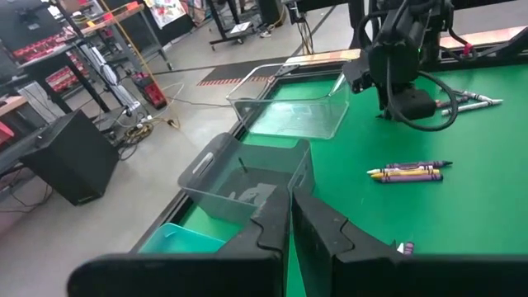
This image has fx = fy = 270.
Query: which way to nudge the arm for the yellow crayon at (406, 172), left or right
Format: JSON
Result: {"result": "right"}
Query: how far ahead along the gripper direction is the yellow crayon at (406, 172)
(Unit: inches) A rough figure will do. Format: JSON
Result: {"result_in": 10}
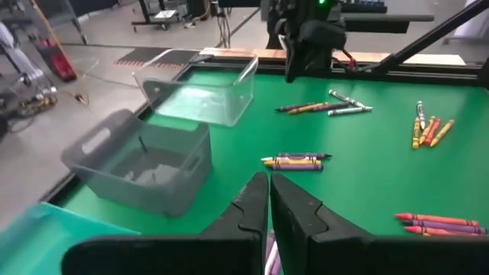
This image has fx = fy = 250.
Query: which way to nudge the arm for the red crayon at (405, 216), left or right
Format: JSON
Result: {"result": "right"}
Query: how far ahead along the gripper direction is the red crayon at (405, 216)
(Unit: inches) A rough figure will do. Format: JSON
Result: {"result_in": 7}
